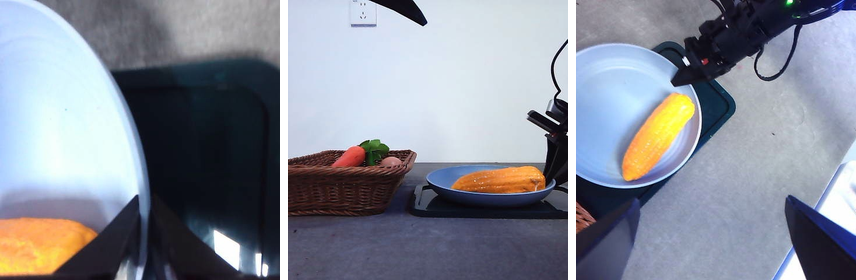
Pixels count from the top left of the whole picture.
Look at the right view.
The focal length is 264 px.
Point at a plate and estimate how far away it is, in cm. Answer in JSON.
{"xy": [592, 111], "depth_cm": 36.5}
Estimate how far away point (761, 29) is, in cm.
30.9
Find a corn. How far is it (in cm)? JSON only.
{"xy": [658, 134], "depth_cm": 34.0}
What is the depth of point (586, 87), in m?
0.368
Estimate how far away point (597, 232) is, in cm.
8.9
